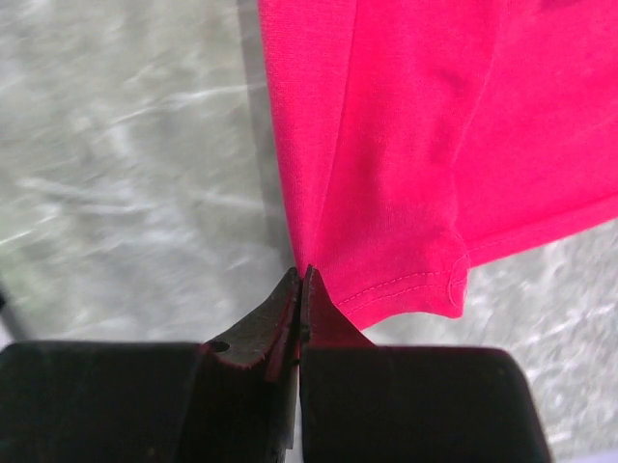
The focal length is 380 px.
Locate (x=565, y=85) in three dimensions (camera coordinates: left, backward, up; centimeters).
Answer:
(-9.6, -14.5, 5.6)

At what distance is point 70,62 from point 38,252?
0.235ft

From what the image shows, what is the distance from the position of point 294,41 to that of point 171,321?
0.125 metres

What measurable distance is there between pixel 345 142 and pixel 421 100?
3.1cm

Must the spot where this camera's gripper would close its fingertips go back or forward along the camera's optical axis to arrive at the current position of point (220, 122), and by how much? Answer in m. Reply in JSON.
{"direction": "back", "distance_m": 0.019}

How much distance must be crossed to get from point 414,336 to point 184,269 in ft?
0.403

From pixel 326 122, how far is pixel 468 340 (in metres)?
0.151

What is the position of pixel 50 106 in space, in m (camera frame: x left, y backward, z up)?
(0.084, -0.118, 0.039)

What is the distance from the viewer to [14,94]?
0.115 metres

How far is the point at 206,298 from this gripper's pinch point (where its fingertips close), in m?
0.047

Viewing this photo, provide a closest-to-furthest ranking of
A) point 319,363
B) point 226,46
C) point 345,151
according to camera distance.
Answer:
point 319,363
point 226,46
point 345,151

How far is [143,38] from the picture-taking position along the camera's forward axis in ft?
0.374

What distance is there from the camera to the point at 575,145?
0.159m

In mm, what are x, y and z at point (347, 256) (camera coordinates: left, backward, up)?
(-13, -161, -11)

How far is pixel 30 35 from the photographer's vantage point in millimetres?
109

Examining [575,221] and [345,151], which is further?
[575,221]

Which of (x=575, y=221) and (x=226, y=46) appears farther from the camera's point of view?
(x=575, y=221)

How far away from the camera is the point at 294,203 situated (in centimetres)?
14.5

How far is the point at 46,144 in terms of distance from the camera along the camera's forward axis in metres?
0.123

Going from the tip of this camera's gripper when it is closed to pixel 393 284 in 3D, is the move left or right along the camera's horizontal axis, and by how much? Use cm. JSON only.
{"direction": "right", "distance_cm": 4.0}

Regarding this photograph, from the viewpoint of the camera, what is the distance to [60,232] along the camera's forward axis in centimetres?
13.9

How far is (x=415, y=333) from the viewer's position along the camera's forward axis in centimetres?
20.1

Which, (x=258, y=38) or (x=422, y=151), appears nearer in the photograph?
(x=258, y=38)

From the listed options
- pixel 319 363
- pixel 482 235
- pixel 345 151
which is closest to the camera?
pixel 319 363

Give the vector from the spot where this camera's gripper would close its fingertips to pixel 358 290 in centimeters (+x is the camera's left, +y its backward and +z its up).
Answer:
(-2.4, -2.3, -0.9)

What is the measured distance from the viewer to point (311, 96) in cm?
12.9

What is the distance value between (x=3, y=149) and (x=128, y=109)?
0.043 m
